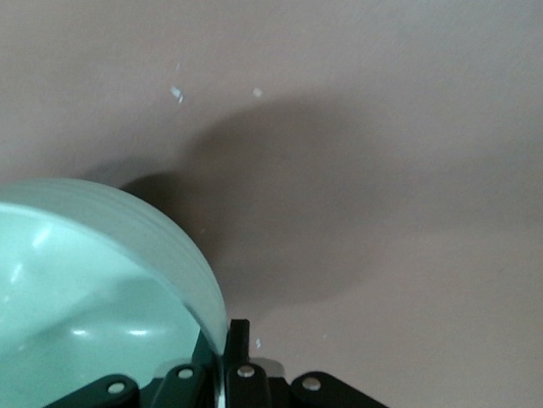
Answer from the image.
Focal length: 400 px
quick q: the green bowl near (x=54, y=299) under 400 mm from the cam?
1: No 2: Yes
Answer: 2
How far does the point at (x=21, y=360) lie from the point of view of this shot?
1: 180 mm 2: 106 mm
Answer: 1
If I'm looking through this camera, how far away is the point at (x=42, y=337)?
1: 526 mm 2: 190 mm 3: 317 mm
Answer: 2
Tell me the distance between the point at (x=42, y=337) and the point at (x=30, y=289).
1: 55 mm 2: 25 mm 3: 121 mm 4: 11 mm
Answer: 2
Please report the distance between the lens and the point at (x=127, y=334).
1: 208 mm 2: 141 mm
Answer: 1
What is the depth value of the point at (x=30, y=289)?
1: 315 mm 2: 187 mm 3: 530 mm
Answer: 2
